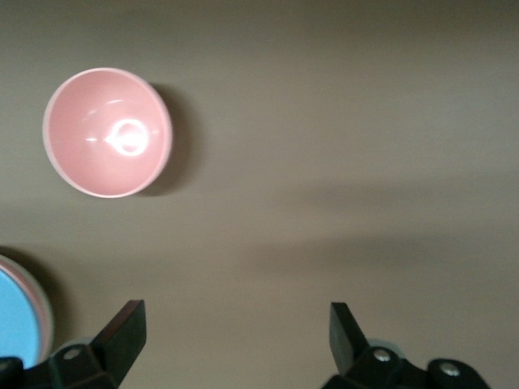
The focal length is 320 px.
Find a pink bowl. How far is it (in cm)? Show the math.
Position in the image: (107, 132)
Edges: (43, 132), (172, 132)
Apparent span = 172 - 43 = 129 px
True span ≈ 14.0 cm
Distance from the camera = focal length × true span / apparent span = 320 × 14.0 / 129 = 34.7 cm
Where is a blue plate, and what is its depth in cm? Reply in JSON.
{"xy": [16, 324], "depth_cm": 39.9}
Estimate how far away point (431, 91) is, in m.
0.363
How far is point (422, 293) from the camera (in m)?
0.390
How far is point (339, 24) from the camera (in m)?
0.359
